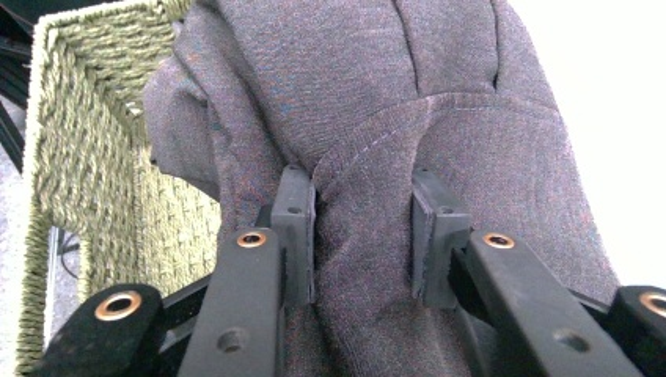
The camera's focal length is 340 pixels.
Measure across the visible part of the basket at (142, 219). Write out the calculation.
True span ≈ 12.2 cm
Opposite edges: (27, 183), (196, 191)
Span in the image = √((196 − 27)² + (191 − 183)²) = 169 px
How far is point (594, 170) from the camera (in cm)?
29.3
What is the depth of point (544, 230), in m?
0.114
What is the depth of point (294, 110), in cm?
10.1
